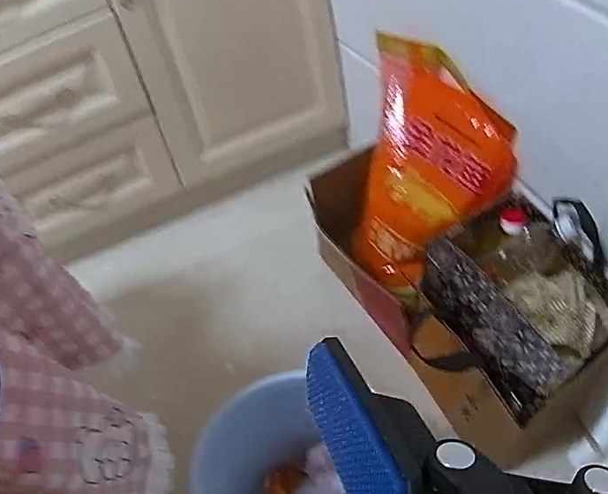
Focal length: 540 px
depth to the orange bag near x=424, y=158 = 82.5 centimetres.
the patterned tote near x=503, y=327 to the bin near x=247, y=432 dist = 34.2 centimetres.
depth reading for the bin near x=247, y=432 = 67.3 centimetres.
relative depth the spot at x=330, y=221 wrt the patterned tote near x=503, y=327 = 41.1 centimetres.
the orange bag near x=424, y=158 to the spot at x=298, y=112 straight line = 44.2 centimetres.
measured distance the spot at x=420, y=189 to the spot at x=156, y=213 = 62.4 centimetres.
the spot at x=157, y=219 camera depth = 120.2 centimetres.
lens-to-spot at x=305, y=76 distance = 113.0 centimetres.
